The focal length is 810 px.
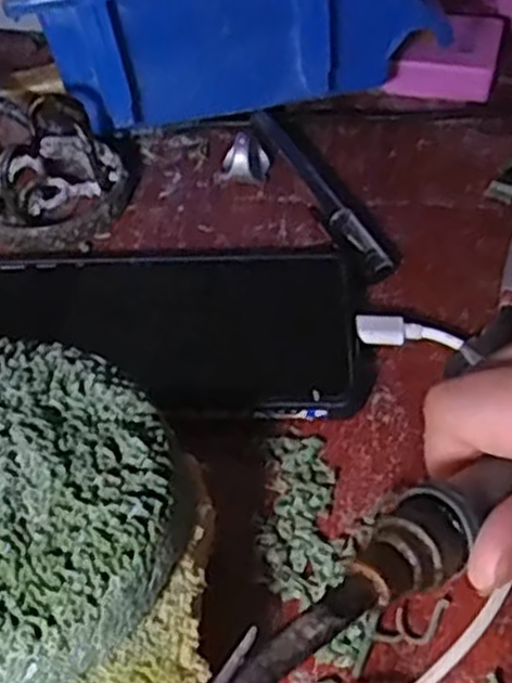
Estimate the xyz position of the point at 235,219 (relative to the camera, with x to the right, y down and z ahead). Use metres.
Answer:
(-0.009, -0.053, 0.358)

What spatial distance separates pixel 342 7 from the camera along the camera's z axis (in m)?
0.343

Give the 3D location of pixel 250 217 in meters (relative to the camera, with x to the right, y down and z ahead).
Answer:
(-0.003, -0.054, 0.359)

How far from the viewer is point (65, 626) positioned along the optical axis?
0.184 metres

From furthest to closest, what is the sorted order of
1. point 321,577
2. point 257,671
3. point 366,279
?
point 366,279 > point 321,577 > point 257,671

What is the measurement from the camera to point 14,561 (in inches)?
7.46

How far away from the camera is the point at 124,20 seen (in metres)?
0.339

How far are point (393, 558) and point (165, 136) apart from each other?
269mm

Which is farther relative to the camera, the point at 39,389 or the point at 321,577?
the point at 321,577

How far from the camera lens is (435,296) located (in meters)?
0.328

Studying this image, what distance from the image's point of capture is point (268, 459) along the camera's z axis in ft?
0.914

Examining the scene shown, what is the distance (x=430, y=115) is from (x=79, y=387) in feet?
0.813

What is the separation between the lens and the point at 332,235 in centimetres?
34.3

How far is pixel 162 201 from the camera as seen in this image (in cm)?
36.8

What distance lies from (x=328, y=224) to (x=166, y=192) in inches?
3.07

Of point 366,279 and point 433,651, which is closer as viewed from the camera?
point 433,651

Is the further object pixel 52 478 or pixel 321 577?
pixel 321 577

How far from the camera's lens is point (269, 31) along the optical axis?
1.141ft

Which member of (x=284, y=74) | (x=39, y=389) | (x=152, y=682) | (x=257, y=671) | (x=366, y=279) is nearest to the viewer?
(x=257, y=671)

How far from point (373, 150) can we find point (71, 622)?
270mm

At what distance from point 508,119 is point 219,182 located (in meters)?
0.140

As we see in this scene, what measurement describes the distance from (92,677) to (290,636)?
6.4 cm

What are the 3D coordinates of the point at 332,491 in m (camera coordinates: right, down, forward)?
(0.025, 0.050, 0.271)
